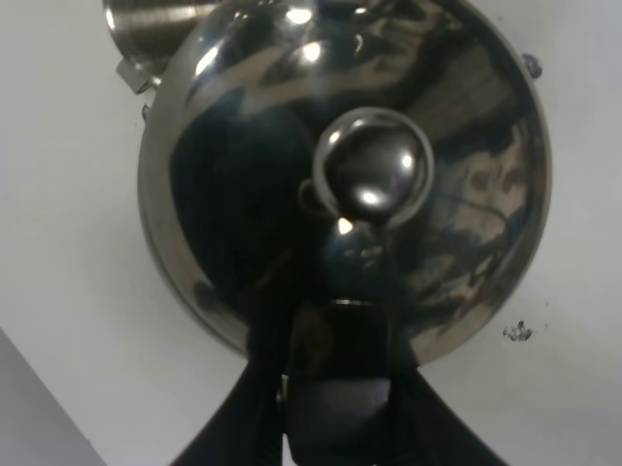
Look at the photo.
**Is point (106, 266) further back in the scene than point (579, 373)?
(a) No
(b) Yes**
b

